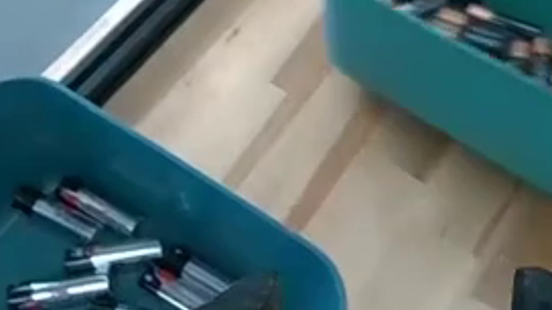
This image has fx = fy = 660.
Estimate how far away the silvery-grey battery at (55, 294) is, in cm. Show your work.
Real size ≈ 5.0 cm
Edge pixels: (6, 299), (107, 289)
Apparent size = sqrt((107 - 6)^2 + (299 - 289)^2) = 101 px
Distance from the camera = focal length * real size / apparent size = 660 * 5.0 / 101 = 32.7 cm
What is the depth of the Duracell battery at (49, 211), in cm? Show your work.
Real size ≈ 4.6 cm
Edge pixels: (17, 195), (93, 233)
Apparent size = sqrt((93 - 17)^2 + (233 - 195)^2) = 85 px
Distance from the camera = focal length * real size / apparent size = 660 * 4.6 / 85 = 35.7 cm
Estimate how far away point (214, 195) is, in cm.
28.9
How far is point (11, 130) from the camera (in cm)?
31.9
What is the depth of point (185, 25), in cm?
41.5
